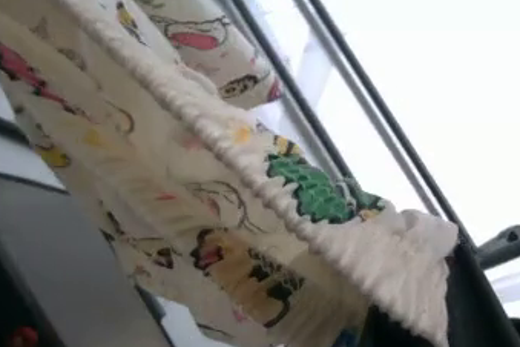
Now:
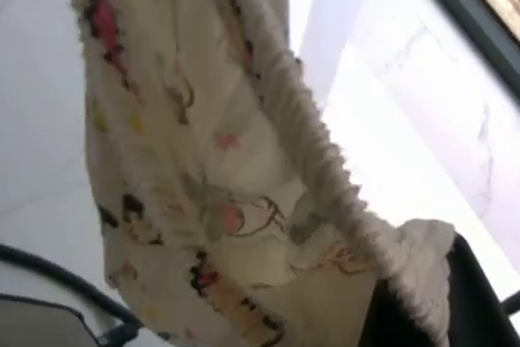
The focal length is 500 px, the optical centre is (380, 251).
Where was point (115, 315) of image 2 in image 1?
hidden
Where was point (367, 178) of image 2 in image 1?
[403, 80]
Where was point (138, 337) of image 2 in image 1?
hidden
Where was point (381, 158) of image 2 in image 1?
[420, 59]
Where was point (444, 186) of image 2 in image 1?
[486, 96]
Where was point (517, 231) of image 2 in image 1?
out of view
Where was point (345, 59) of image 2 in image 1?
out of view
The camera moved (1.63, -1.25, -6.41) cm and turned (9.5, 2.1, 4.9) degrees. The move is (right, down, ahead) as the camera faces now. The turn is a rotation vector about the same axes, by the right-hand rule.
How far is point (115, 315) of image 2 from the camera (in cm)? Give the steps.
Same point in image 1: hidden, so can't triangulate
Estimated depth ≈ 79.0 cm
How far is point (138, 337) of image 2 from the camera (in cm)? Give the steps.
Same point in image 1: hidden, so can't triangulate
Estimated depth ≈ 83.5 cm
